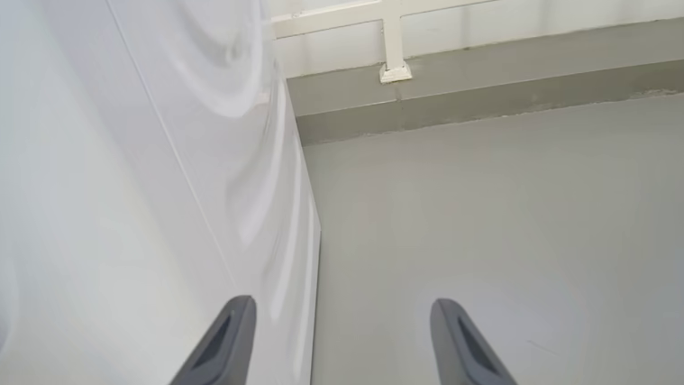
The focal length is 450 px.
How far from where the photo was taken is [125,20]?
212mm

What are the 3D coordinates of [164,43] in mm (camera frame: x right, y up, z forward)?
(-98, 81, 250)

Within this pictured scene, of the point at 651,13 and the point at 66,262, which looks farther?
the point at 651,13

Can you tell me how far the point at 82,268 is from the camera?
0.752ft

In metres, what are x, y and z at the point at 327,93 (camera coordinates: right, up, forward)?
(-0.034, 0.219, 1.027)

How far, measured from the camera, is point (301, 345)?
0.489 meters

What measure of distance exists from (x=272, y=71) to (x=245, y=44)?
9.9 cm

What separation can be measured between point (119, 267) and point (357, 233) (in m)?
0.532

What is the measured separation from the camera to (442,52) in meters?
1.119

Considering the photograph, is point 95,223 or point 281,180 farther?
point 281,180

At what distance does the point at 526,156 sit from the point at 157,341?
2.497 feet

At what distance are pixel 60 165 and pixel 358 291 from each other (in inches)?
19.19

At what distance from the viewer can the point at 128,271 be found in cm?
23.1

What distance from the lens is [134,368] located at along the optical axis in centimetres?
28.1

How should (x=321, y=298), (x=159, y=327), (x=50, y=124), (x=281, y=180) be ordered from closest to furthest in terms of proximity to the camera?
(x=50, y=124), (x=159, y=327), (x=281, y=180), (x=321, y=298)

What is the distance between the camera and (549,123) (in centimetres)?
93.7

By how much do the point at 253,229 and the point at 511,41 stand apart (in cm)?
96.0

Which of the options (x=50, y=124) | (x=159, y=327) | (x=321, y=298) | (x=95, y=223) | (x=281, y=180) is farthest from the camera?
(x=321, y=298)

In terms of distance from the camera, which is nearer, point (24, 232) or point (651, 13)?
point (24, 232)

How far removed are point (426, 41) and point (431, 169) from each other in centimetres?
38.7

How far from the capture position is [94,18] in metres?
0.189

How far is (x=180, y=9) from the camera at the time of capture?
28.2cm

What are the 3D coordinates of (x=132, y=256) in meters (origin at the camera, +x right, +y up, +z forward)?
(-0.109, -0.034, 0.224)
